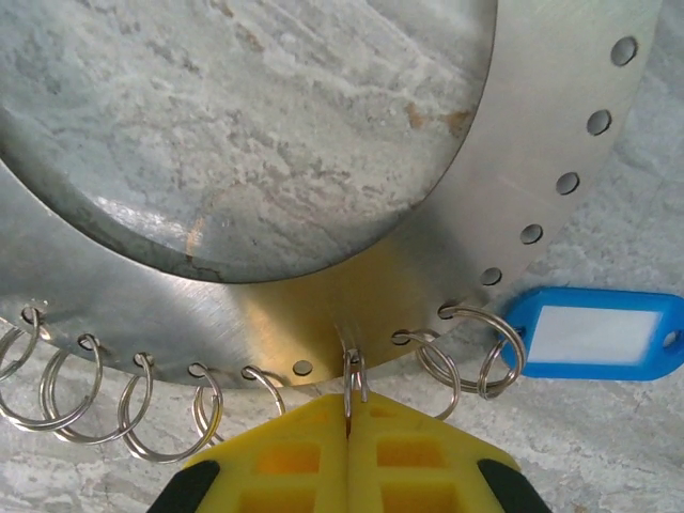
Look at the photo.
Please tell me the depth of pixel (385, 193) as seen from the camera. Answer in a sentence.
Pixel (385, 193) lies at roughly 3.2 inches from the camera.
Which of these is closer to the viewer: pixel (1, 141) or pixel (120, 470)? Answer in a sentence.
For pixel (1, 141) versus pixel (120, 470), closer to the camera is pixel (1, 141).
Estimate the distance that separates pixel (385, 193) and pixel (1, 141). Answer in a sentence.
In the real scene, pixel (385, 193) and pixel (1, 141) are separated by 2.8 inches, point to point.
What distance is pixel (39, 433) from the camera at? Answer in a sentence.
In camera coordinates, pixel (39, 433) has a depth of 4.0 inches.
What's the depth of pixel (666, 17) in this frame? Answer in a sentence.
The estimated depth of pixel (666, 17) from the camera is 2.8 inches.
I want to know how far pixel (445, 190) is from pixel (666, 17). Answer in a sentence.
The straight-line distance between pixel (445, 190) and pixel (666, 17) is 1.8 inches.
